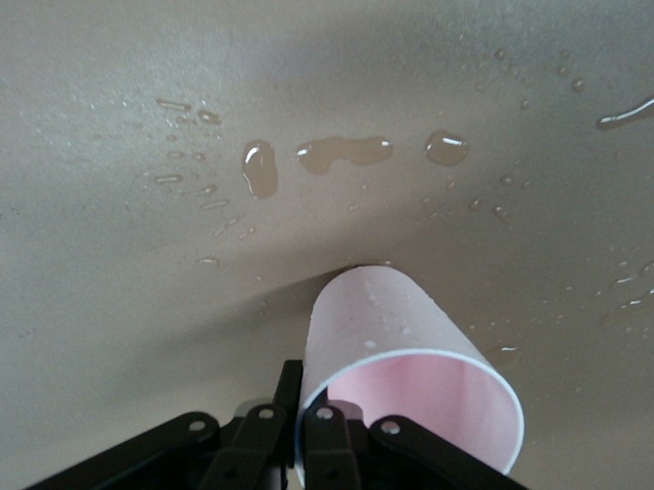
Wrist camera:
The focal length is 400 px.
pixel (160, 103) further than 88 mm from cam
Return JSON. Answer: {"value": true}
Can you tell how far pixel (53, 163) is from the camera? Give it in mm. Return JSON. Answer: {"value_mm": 173}
Point to a pink cup, then give the depth in mm. Return JSON. Answer: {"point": [398, 379], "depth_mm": 197}
